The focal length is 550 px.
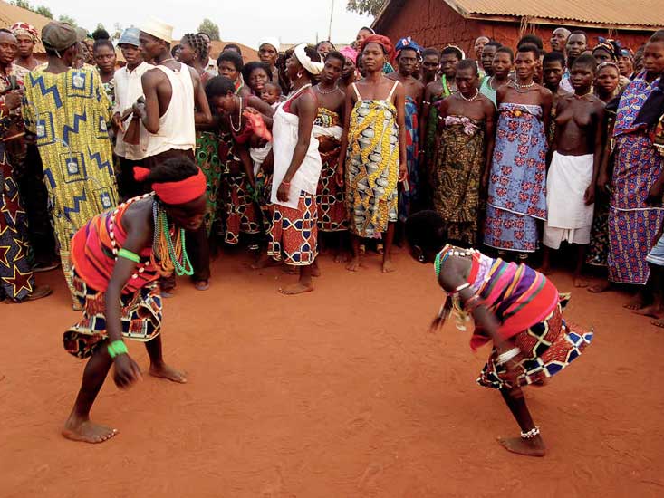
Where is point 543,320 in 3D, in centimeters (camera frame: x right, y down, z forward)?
(101, 34, 259)

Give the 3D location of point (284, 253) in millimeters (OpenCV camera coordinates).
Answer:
(-425, 37, 4935)

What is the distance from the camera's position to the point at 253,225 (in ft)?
18.8

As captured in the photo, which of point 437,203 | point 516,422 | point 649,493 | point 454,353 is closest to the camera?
point 649,493

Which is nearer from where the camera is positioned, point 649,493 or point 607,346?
point 649,493

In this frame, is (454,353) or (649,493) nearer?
(649,493)

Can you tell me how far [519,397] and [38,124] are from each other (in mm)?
4012

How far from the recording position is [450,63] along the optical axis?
20.2ft

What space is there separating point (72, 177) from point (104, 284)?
2.11 metres

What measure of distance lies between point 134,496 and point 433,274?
12.0 feet

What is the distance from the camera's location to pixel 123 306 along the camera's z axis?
2.84 metres

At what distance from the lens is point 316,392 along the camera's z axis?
3310 millimetres

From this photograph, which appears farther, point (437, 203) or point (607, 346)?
point (437, 203)

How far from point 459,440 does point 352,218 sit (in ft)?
9.70

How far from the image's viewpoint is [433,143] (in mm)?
6068

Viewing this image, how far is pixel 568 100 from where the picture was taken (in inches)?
199

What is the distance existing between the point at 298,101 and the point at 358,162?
94 cm

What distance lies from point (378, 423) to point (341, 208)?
10.1 feet

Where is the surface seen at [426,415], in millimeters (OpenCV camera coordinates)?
(533, 940, 3079)

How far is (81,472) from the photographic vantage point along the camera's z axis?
261cm

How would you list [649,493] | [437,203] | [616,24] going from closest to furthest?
[649,493]
[437,203]
[616,24]

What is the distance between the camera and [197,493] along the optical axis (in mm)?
2461

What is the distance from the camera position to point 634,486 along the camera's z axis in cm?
251
